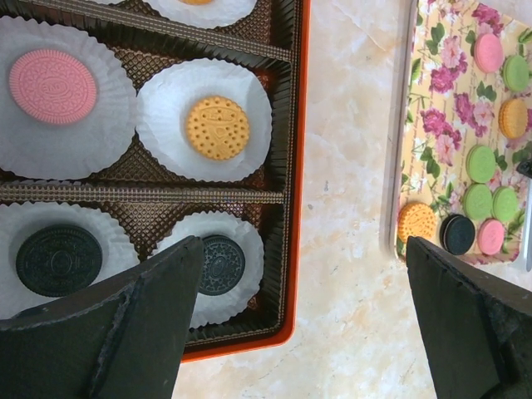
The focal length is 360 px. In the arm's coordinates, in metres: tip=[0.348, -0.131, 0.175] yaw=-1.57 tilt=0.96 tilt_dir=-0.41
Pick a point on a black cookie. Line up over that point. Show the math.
Black cookie: at (58, 257)
Going straight down, the gripper lands at: (211, 222)
Gap right in the image ≈ -0.097 m
Gap up in the image ≈ -0.019 m
Image right, in the arm's axes = (cos(yaw), sin(yaw)) = (cos(-1.57), sin(-1.57)) = (0.001, -1.000)
Image up, in the arm's axes = (-sin(yaw), cos(yaw)) = (1.000, 0.001)
Move = gap right * image right + gap up * image up = -0.097 * (0.001, -1.000) + (-0.019) * (1.000, 0.001) = (-0.019, 0.097) m
Goal = tip + move = (0.348, -0.131) + (-0.019, 0.097) = (0.329, -0.034) m
Length of the move = sqrt((-0.019)^2 + 0.097^2) = 0.099 m
Lined up before the move (within 0.02 m)? 0.099 >= 0.02, so no
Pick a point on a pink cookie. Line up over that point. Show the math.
Pink cookie: at (51, 81)
Going straight down, the gripper lands at: (211, 222)
Gap right in the image ≈ -0.099 m
Gap up in the image ≈ 0.091 m
Image right, in the arm's axes = (cos(yaw), sin(yaw)) = (cos(-1.57), sin(-1.57)) = (0.001, -1.000)
Image up, in the arm's axes = (-sin(yaw), cos(yaw)) = (1.000, 0.001)
Move = gap right * image right + gap up * image up = -0.099 * (0.001, -1.000) + 0.091 * (1.000, 0.001) = (0.091, 0.099) m
Goal = tip + move = (0.348, -0.131) + (0.091, 0.099) = (0.439, -0.032) m
Length of the move = sqrt(0.091^2 + 0.099^2) = 0.134 m
Lined up before the move (within 0.02 m)? 0.134 >= 0.02, so no
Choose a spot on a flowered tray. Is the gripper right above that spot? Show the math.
Flowered tray: at (457, 95)
Going straight down, the gripper lands at: (211, 222)
Gap right in the image ≈ 0.291 m
Gap up in the image ≈ 0.136 m
Image right, in the arm's axes = (cos(yaw), sin(yaw)) = (cos(-1.57), sin(-1.57)) = (0.001, -1.000)
Image up, in the arm's axes = (-sin(yaw), cos(yaw)) = (1.000, 0.001)
Move = gap right * image right + gap up * image up = 0.291 * (0.001, -1.000) + 0.136 * (1.000, 0.001) = (0.136, -0.291) m
Goal = tip + move = (0.348, -0.131) + (0.136, -0.291) = (0.484, -0.422) m
Length of the move = sqrt(0.136^2 + (-0.291)^2) = 0.321 m
Lined up (within 0.02 m)? 0.321 >= 0.02, so no
